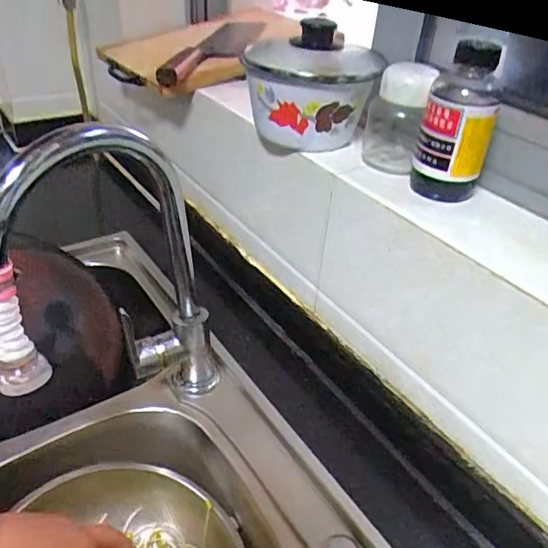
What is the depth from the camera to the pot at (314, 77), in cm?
59.7
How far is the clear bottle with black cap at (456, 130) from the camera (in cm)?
48.9
